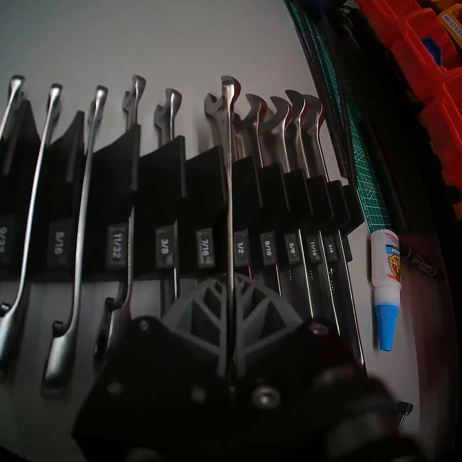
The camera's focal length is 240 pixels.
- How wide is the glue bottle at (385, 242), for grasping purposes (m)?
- 0.022 m
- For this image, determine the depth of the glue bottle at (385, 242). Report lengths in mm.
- 215 mm
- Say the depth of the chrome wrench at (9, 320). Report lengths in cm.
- 7.1 cm
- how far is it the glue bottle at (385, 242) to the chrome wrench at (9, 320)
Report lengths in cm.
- 26.4 cm
